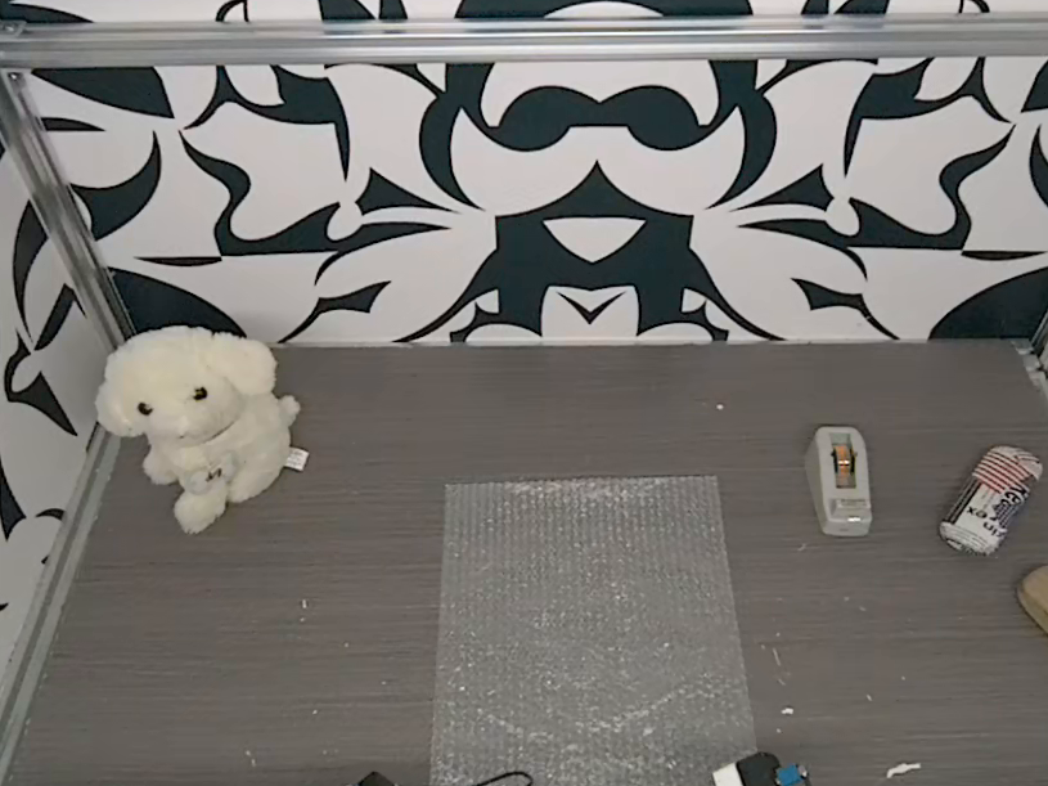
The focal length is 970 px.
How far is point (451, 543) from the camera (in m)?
1.043
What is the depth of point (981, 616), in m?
0.999
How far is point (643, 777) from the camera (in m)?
0.884
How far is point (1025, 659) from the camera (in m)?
0.968
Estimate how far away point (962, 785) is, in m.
0.879
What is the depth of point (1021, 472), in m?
1.067
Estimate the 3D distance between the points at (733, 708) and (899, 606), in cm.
21.5
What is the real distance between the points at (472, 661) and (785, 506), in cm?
38.4
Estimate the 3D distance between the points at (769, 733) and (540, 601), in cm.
25.7
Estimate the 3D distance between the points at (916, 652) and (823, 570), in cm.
12.4
